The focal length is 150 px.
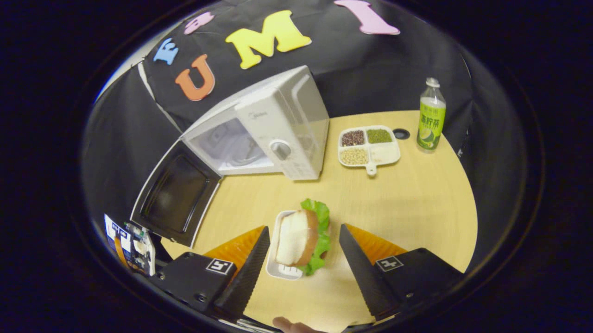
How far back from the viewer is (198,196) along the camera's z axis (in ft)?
1.48

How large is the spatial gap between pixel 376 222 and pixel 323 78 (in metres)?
0.57

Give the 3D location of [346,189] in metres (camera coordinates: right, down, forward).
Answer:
(0.106, 0.050, 0.310)

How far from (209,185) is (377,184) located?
55.3cm

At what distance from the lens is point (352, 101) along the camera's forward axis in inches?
20.59

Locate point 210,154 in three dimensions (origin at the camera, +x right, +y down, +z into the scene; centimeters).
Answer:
(-34.3, -6.9, 50.2)

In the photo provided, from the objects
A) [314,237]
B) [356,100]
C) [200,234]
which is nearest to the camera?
[314,237]

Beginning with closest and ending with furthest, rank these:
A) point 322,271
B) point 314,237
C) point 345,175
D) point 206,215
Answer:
point 314,237, point 322,271, point 345,175, point 206,215

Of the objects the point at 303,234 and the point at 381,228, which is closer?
the point at 303,234

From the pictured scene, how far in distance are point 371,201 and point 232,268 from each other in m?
0.28

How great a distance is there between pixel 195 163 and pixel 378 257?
0.58m

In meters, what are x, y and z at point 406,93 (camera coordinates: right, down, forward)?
(0.429, -0.347, 0.394)

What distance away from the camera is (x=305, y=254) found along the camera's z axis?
151 millimetres

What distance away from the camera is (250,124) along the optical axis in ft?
0.81

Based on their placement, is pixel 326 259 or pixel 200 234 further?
pixel 200 234

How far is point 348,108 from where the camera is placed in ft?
1.83

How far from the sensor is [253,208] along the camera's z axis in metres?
0.38

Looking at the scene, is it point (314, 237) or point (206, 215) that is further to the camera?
point (206, 215)

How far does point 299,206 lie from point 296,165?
108 millimetres

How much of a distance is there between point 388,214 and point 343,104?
1.696 feet

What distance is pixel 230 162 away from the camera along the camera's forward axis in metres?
0.53

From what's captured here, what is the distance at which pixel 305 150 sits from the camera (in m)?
0.29

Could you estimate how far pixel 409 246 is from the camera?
0.556 ft
